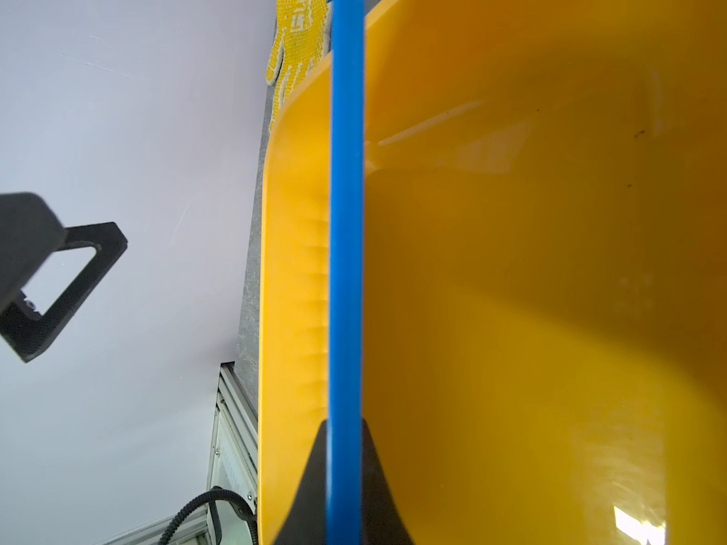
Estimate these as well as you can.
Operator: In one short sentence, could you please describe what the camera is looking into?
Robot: The camera is looking into a smooth, shiny yellow container.
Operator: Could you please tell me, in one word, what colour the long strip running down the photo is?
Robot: Blue
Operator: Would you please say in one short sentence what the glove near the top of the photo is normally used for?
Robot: It is normally worn to protect a hand while working.
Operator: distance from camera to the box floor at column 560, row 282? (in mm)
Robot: 138mm.
